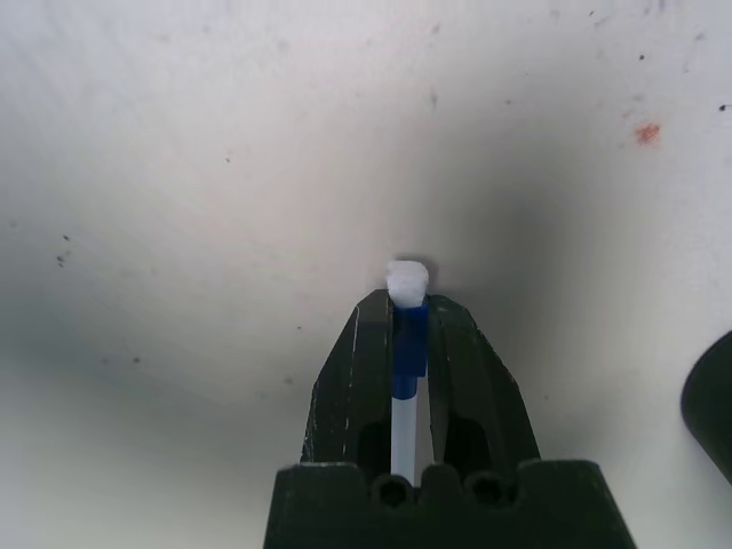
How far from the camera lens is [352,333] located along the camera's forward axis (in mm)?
105

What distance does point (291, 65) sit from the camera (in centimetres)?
10.8

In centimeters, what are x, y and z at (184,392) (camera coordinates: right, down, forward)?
(-5.9, 4.1, 15.0)

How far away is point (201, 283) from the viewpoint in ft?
0.436

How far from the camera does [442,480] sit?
6.1 centimetres

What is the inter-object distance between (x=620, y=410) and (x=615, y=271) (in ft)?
0.168

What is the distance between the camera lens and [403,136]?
0.114 metres

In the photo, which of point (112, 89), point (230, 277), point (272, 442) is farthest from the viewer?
point (272, 442)

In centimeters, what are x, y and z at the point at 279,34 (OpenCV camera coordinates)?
(-1.9, -5.5, 10.6)

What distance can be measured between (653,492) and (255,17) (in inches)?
7.83

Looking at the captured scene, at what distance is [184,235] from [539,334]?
0.354 feet

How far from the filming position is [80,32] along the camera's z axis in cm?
10.7

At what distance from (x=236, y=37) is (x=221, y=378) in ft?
0.328

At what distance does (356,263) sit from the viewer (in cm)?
12.9

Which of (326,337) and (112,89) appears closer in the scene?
(112,89)

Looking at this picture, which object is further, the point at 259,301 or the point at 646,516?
the point at 646,516

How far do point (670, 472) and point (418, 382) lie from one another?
0.334ft

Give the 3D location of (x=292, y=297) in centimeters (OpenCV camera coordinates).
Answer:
(-2.0, 0.8, 13.4)

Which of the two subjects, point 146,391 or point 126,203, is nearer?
point 126,203

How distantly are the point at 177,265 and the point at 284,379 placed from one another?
4.9cm

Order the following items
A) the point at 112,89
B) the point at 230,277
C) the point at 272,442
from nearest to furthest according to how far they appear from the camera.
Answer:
1. the point at 112,89
2. the point at 230,277
3. the point at 272,442

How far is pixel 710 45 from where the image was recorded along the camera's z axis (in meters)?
0.104

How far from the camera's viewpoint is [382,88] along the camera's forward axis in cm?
11.0
